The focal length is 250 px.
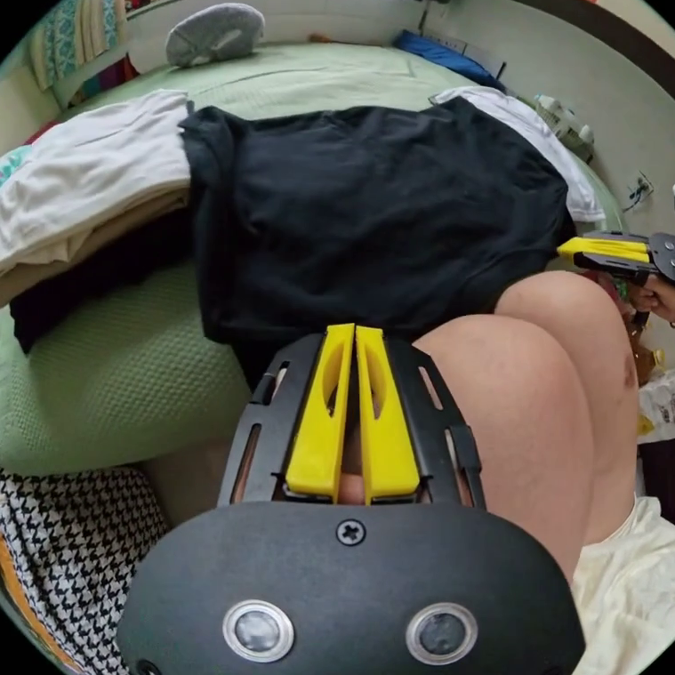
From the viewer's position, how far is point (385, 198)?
33.3 cm

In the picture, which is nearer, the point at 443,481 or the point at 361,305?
the point at 443,481

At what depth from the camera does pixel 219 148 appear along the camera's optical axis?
23.2 centimetres

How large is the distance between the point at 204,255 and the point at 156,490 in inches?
34.81

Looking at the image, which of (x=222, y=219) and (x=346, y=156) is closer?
(x=222, y=219)

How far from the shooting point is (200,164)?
224mm

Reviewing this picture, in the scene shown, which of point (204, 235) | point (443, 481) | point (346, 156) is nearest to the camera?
point (443, 481)

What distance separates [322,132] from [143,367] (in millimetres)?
484

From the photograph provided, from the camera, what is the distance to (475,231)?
33.0 cm

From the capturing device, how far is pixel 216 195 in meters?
0.232

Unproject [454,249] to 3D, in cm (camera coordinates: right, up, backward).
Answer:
(16.4, 12.7, -31.8)

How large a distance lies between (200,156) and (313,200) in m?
0.162

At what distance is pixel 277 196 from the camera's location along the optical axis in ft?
1.035

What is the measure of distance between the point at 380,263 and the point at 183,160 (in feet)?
0.913

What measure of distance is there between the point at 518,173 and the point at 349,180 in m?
0.359

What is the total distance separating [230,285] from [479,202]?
16.29 inches

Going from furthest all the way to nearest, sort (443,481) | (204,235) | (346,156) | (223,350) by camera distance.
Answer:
1. (346,156)
2. (223,350)
3. (204,235)
4. (443,481)

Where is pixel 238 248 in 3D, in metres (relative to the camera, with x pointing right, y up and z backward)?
(-0.118, 0.105, -0.276)

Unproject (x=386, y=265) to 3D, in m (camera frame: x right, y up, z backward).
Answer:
(0.061, 0.091, -0.303)

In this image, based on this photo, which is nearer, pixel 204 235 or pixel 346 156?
pixel 204 235

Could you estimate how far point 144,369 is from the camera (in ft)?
0.824

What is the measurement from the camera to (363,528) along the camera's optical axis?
4.8 cm

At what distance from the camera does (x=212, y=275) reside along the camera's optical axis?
242 millimetres
